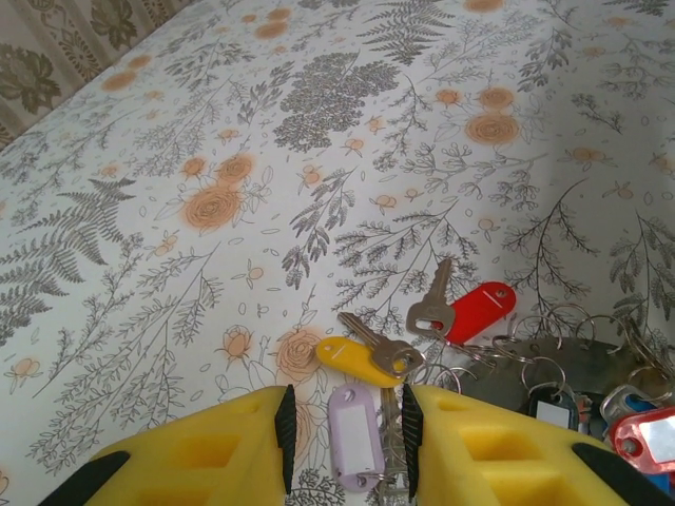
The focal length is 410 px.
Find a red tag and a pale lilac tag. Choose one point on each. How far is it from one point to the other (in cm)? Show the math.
Red tag: pixel (480, 309), depth ~ 21.8 cm
Pale lilac tag: pixel (354, 432), depth ~ 19.5 cm
Difference across the image ~ 8.7 cm
Depth difference = 21.8 - 19.5 = 2.3 cm
Distance = sqrt(difference across the image**2 + depth difference**2) = sqrt(8.7**2 + 2.3**2) = 9.0 cm
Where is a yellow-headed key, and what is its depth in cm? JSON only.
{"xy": [357, 361], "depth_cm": 20.7}
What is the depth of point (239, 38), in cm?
47.8
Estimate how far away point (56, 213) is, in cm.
33.2
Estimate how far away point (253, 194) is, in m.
0.31
